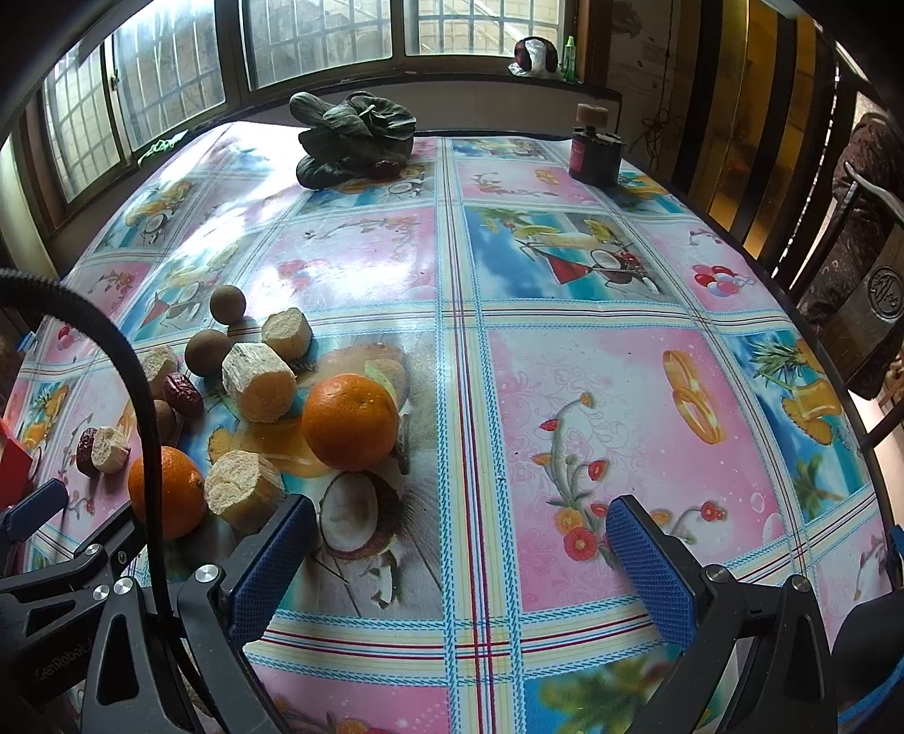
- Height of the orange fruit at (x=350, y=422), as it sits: 3 cm.
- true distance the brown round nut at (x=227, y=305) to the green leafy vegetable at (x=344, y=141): 25 cm.
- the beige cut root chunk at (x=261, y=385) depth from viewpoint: 12 cm.
